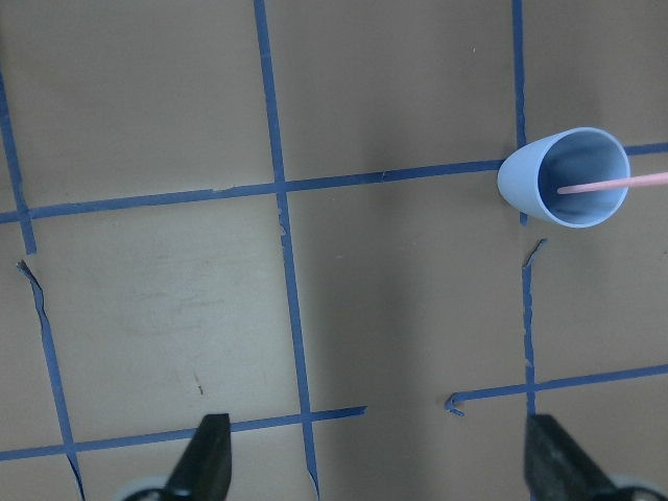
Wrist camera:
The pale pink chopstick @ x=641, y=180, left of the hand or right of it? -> Right.
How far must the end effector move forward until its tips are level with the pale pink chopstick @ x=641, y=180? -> Approximately 219 mm.
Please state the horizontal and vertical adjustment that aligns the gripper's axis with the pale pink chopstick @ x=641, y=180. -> Right by 217 mm and up by 88 mm.
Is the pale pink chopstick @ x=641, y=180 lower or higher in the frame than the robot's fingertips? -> Higher.
